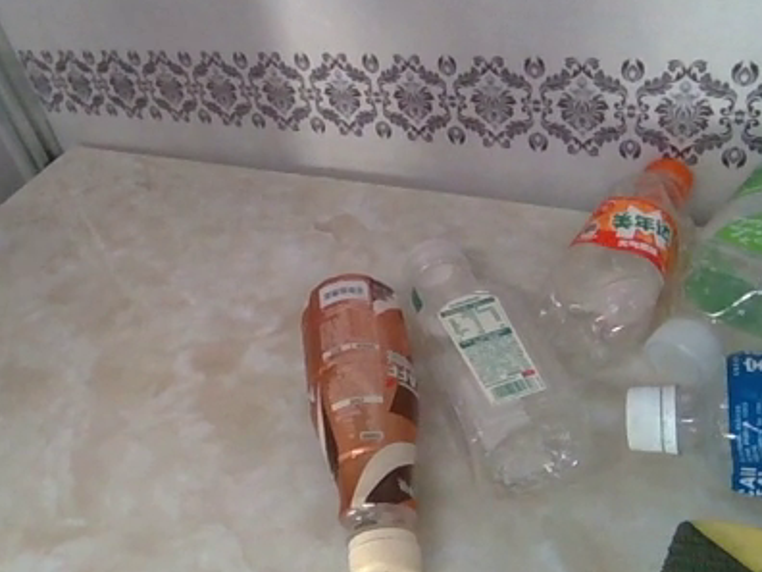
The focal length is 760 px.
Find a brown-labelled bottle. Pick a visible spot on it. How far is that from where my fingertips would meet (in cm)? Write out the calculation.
Where the fingertips would meet: pixel (298, 560), depth ~ 9.3 cm
Brown-labelled bottle: pixel (360, 413), depth ~ 37.2 cm
Ahead = object depth - fingertip depth = 37.2 - 9.3 = 27.9 cm
Right of the fingertips ~ 3.3 cm
Down from the fingertips ~ 3.3 cm
Total distance = sqrt(ahead**2 + right**2 + down**2) = sqrt(27.9**2 + 3.3**2 + 3.3**2) = 28.3 cm
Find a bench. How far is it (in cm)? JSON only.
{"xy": [101, 380], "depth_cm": 51.3}
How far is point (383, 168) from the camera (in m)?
0.61
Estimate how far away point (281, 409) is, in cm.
45.3
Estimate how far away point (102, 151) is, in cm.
77.8
